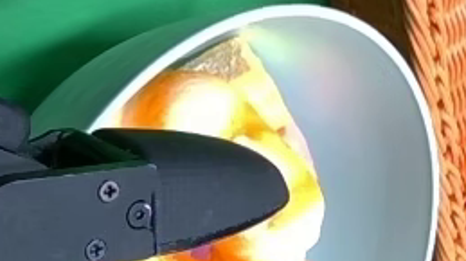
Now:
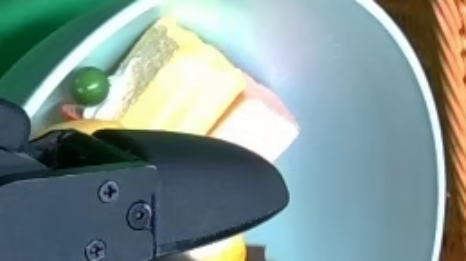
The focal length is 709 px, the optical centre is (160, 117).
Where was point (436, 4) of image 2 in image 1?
[411, 32]
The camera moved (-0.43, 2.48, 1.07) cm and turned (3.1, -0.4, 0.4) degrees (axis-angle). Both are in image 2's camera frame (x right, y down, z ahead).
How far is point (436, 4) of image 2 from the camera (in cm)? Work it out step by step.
Same point in image 1: (411, 32)
Lens distortion: small
Corrected for the turn = (411, 32) rotated by (-3.1, 0.4, -0.4) degrees = (415, 69)
Parallax in y = 69 - 4 = 65 px
Pixels from centre = 69 - 117 = -48 px
Depth = (focal length × move down - pixels from centre × move ahead) / parallax = (709 × 2.48 - (-48) × 1.07) / 65 = (1758.32 - (-51.36)) / 65 = 1809.68 / 65 = 27.8 cm
